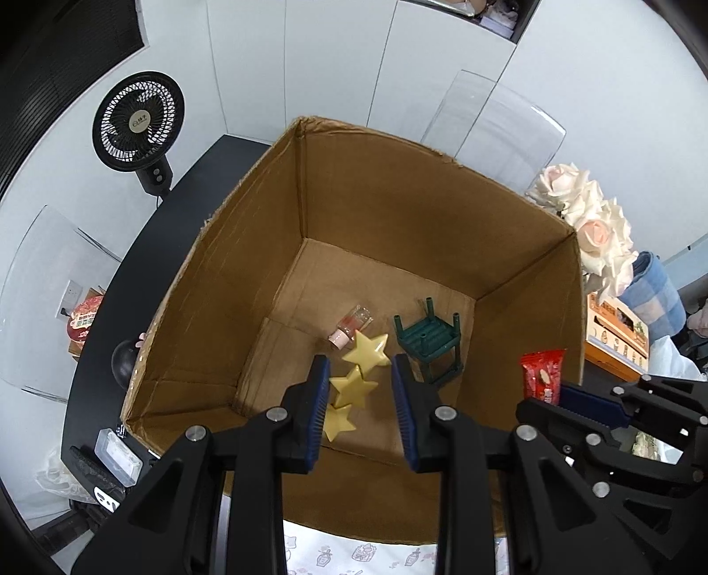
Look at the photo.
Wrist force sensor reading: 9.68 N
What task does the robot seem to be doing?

Moving small objects into or out of a box

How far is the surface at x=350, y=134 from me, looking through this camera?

7.9 inches.

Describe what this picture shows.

Black gripper fingers reach over an open cardboard box holding gold stars, a small green chair and a small clear container, with a black fan and pale flowers nearby.

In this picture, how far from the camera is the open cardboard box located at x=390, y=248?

13.5 inches.

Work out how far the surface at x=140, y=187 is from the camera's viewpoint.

33.9 inches.

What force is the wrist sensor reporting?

The wrist force sensor reports 9.68 N.

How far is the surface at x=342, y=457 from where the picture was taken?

10.3 inches.

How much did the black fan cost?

I can't tell the fan's price from the photo.

